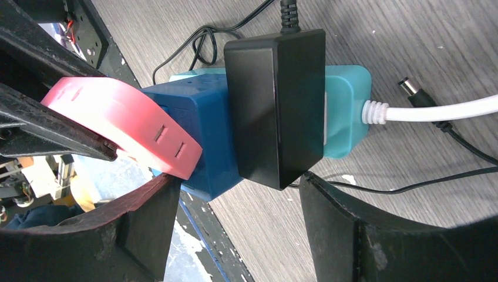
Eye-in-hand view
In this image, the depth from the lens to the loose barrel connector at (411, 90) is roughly 13.6 cm.
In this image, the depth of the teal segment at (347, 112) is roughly 12.8 cm.
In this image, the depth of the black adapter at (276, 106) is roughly 10.7 cm.
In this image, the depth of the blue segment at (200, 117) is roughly 11.8 cm.
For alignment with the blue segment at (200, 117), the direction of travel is left.
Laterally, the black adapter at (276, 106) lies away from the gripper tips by 1.6 cm to the right.
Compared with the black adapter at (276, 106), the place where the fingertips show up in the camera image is lower.
